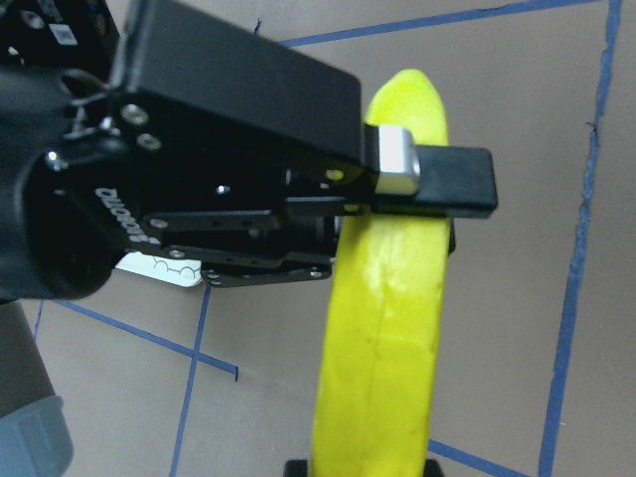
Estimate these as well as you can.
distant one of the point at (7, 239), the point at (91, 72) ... point at (91, 72)
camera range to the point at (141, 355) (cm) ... 63.3
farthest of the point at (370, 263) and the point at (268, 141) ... point at (370, 263)
